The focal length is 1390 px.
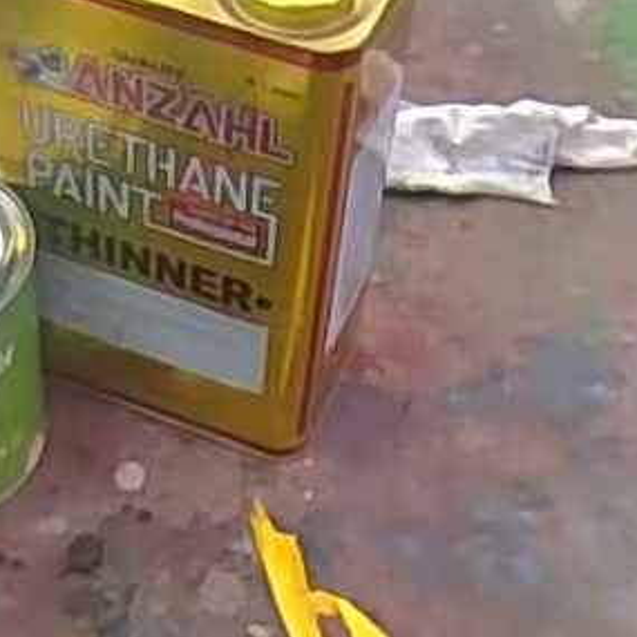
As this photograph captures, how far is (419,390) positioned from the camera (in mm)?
724

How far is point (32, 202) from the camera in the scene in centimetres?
61.5

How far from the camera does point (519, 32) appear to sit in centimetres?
94.1

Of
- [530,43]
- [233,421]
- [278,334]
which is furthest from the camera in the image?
[530,43]

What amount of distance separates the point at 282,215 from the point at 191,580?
184 mm

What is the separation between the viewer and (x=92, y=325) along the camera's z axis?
66.1cm

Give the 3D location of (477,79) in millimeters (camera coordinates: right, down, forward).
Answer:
(105, -158, 913)

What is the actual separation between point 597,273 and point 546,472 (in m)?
0.14

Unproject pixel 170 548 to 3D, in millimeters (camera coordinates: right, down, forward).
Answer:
(-69, 107, 648)

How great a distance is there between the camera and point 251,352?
0.63m

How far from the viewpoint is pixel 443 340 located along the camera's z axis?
2.452 ft

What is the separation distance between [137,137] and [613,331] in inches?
12.27

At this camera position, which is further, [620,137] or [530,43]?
[530,43]

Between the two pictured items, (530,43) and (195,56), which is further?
(530,43)

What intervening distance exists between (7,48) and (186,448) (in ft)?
0.74

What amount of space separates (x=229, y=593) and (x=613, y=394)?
0.755 ft

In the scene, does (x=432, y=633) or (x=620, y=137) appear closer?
(x=432, y=633)

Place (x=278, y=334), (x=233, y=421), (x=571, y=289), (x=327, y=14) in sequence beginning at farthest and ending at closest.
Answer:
(x=571, y=289), (x=233, y=421), (x=278, y=334), (x=327, y=14)

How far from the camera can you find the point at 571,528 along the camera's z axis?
0.67 meters

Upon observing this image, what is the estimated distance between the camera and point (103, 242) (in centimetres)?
61.2

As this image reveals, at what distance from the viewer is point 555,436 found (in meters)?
0.70

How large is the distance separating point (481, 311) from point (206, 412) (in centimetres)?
17.1

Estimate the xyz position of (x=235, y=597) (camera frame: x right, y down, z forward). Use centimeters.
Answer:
(-3.8, 12.6, 63.2)
